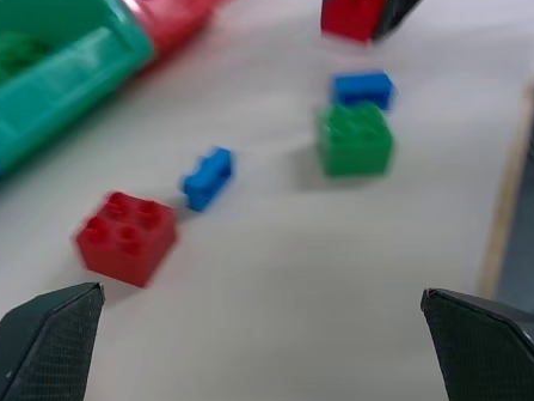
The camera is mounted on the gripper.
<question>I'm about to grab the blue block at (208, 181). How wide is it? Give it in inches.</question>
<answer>around 0.6 in</answer>
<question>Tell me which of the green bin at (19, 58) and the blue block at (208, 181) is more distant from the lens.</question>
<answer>the green bin</answer>
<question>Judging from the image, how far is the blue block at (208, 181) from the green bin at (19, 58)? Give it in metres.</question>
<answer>around 0.165 m</answer>
